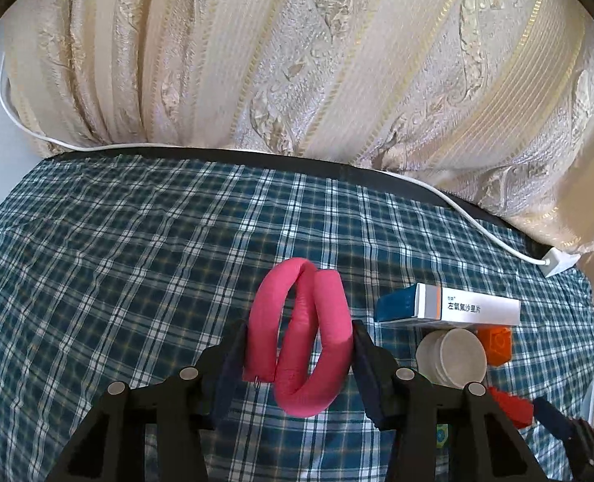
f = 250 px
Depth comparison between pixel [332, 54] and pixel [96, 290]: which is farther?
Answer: pixel [332, 54]
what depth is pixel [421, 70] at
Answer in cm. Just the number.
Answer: 21.4
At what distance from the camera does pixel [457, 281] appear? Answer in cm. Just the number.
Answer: 22.2
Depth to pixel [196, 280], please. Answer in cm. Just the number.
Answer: 18.4
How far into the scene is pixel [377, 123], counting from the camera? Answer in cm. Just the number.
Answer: 27.3
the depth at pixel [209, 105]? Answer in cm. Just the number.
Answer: 27.7
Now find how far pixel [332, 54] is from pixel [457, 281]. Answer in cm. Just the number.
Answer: 27.7
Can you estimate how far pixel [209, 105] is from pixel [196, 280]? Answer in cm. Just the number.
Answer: 22.7
